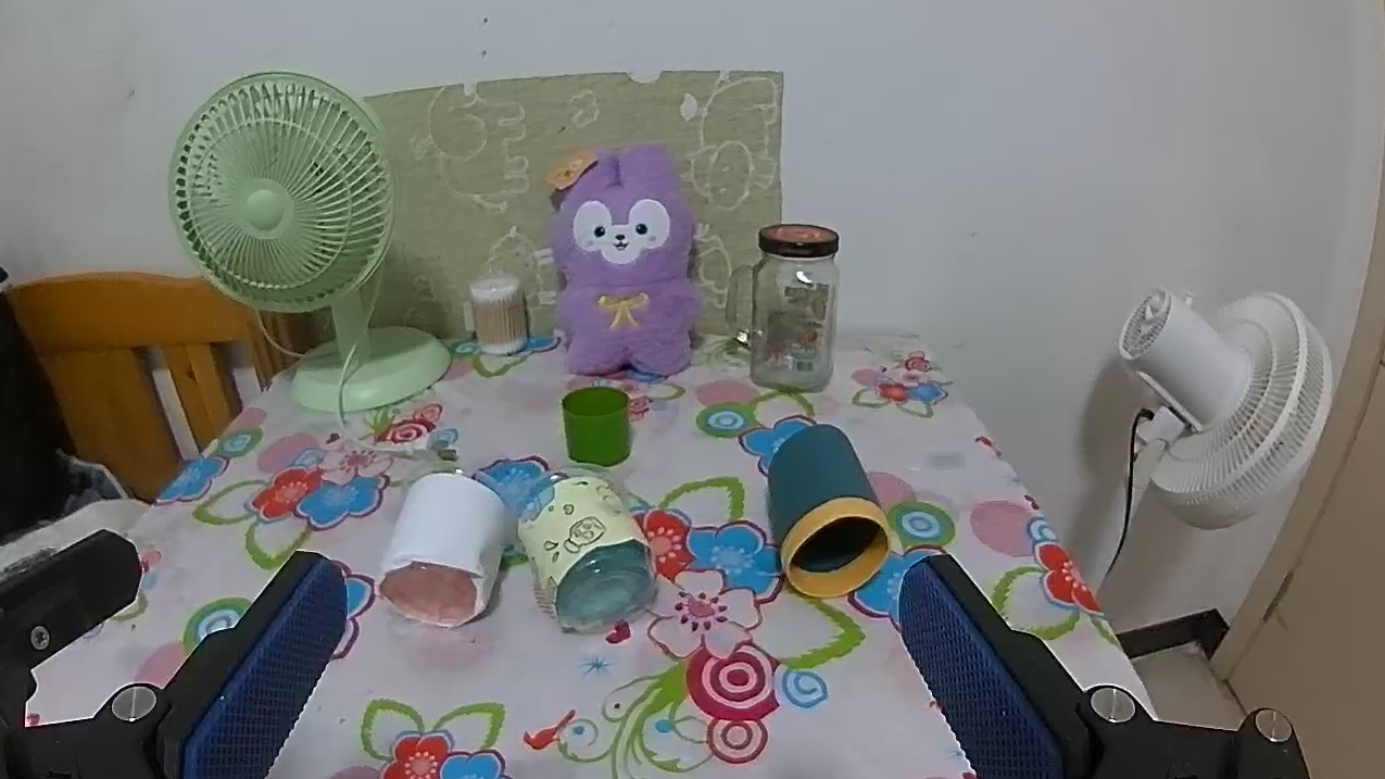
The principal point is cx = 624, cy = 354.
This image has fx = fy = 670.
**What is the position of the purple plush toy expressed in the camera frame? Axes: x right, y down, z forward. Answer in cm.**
0.2, -13.6, 62.5

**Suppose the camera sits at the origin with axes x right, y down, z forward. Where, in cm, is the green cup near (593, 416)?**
-2.3, 3.8, 53.6

